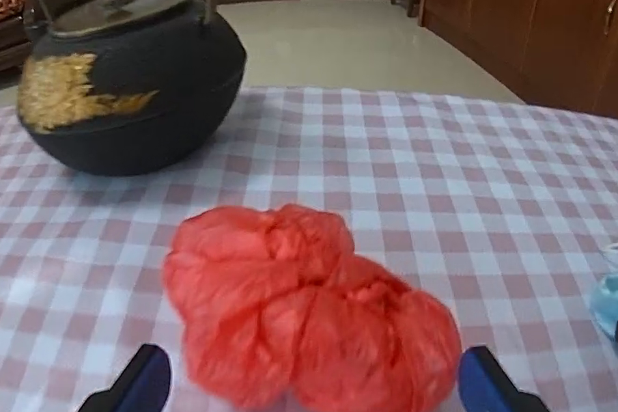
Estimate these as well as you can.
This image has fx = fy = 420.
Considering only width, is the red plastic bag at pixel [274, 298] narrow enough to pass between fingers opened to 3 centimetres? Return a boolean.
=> False
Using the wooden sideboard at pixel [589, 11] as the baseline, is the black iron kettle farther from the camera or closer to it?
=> Closer
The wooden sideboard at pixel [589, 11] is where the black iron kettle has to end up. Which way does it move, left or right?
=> Right
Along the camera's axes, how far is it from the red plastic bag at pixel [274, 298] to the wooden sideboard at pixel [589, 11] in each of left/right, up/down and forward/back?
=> Right by 84.8 centimetres, then up by 69.9 centimetres, then forward by 78.0 centimetres
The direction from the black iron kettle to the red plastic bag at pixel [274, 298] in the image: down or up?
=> Down
